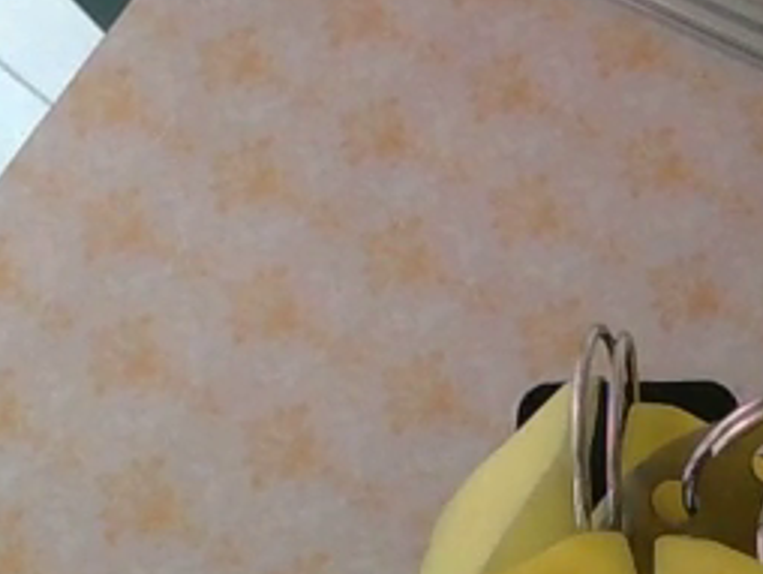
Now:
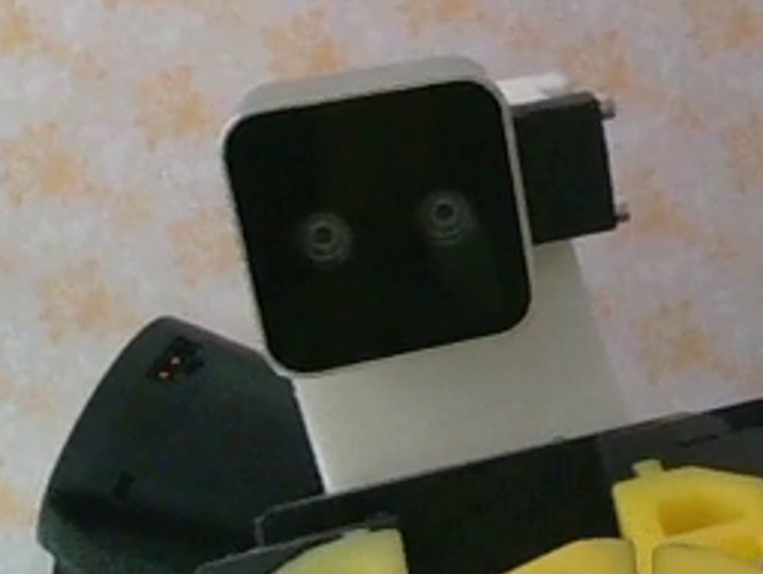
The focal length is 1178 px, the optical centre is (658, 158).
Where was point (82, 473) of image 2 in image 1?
moved
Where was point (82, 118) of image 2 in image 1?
[191, 454]
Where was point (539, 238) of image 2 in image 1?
moved
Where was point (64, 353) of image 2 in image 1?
out of view
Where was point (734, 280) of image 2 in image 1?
out of view
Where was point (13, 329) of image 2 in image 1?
out of view
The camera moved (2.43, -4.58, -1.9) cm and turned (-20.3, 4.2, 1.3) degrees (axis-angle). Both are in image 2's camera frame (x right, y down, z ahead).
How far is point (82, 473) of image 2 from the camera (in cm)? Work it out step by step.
Match in image 1: it moved, so can't triangulate
Depth by eye ≈ 23.6 cm
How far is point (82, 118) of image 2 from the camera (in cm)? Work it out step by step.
Match in image 1: (191, 454)
Lens distortion: small
With the camera's turn undone = (191, 454) rotated by (20.3, -4.2, -1.3) degrees = (104, 44)
Parallax in y = 44 − 118 = -74 px
Pixels from centre = 44 − 158 = -114 px
Depth = (focal length × move down − pixels from centre × move ahead) / parallax = (1178 × (-4.58) − (-114) × (-1.9)) / (-74) = (-5395.24 − 216.6) / (-74) = -5611.84 / (-74) = 75.8 cm
